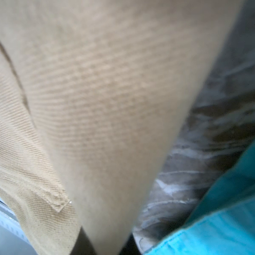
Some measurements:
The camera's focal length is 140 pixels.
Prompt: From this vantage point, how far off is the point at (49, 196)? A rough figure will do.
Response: 12 cm

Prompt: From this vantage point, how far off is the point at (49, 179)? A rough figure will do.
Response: 11 cm

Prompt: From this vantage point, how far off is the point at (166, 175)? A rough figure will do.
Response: 11 cm

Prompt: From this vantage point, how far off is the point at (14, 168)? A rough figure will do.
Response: 12 cm

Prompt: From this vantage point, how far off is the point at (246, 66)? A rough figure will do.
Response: 7 cm

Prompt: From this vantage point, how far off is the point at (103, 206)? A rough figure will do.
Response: 8 cm

